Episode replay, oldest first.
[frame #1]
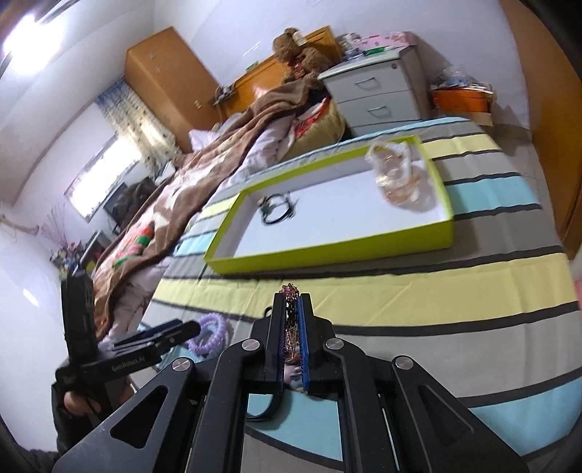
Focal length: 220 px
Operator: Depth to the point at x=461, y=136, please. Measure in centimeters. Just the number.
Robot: 21.7
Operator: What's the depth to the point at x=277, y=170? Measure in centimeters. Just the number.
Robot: 42.4
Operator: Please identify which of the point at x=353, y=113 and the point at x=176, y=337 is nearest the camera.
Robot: point at x=176, y=337
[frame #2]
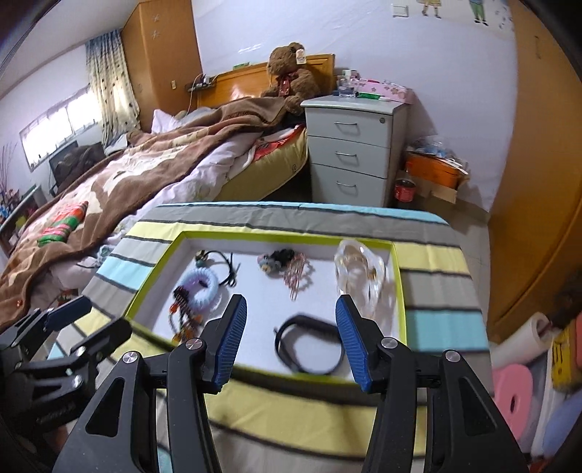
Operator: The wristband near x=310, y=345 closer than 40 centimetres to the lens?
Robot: Yes
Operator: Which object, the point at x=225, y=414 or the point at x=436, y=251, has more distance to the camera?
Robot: point at x=436, y=251
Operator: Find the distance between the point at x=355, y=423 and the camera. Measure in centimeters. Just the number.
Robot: 13.2
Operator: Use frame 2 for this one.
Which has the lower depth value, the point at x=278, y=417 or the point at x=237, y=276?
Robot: point at x=278, y=417
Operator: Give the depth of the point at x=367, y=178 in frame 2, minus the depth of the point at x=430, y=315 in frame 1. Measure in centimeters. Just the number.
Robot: 77.6
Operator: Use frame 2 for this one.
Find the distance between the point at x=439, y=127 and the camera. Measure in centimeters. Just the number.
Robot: 88.5
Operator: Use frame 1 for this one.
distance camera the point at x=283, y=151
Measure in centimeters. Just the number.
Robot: 84.4
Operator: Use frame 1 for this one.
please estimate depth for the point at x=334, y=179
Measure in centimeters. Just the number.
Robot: 29.8
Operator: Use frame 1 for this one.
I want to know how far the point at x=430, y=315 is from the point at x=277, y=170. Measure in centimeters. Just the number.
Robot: 37.4
